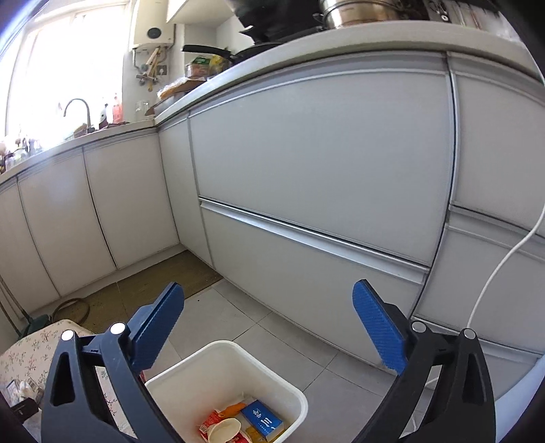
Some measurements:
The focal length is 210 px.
1. Determine whether point (x=325, y=361) is positioned farther from the camera than point (x=438, y=141).
[1] Yes
[2] No
1
2. Need depth of point (x=190, y=88) from the camera.
[1] 158 centimetres
[2] 73 centimetres
2
3. How far is point (x=383, y=164) from me, looking through this camera?
[1] 14 centimetres
[2] 28 centimetres
2
4. Is point (x=203, y=169) nearer than 40 centimetres to the camera or not?
[1] Yes
[2] No
2
5. What's the depth of point (x=369, y=194) in this frame?
[1] 31 centimetres
[2] 53 centimetres
1
6. Let me check the distance from point (x=369, y=194) to point (x=383, y=164).
[1] 6 centimetres
[2] 10 centimetres
1
7. Checking: how far is point (x=190, y=88) from point (x=203, y=169)?
[1] 44 centimetres
[2] 67 centimetres
1
8. Depth of point (x=147, y=81) from the viewer?
[1] 112 centimetres
[2] 51 centimetres
[3] 243 centimetres
1
